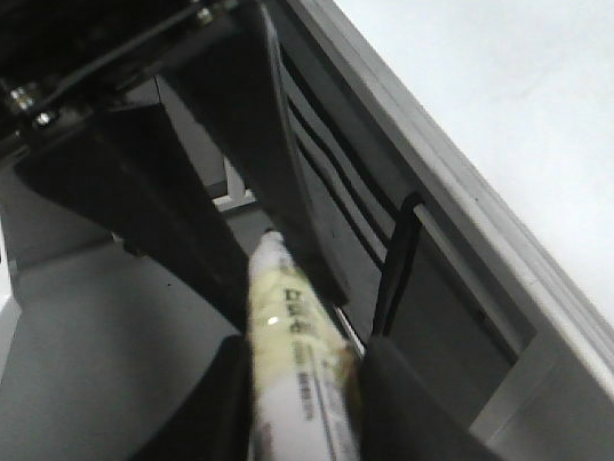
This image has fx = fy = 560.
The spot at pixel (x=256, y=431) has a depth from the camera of 3.6 inches.
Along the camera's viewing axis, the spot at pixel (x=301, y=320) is 4.3 inches out.
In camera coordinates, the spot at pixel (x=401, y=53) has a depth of 13.9 inches.
